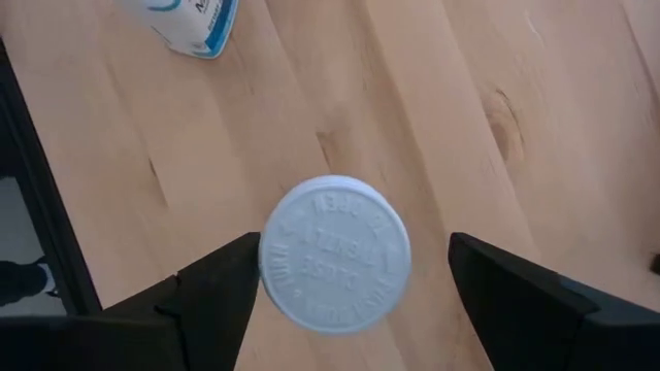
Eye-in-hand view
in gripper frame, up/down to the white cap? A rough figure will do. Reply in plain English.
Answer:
The gripper's vertical error to the white cap, expressed in its own frame, is 1 centimeter up.
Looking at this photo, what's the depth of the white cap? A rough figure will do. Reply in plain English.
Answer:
By my estimate, the white cap is 9 centimeters from the camera.
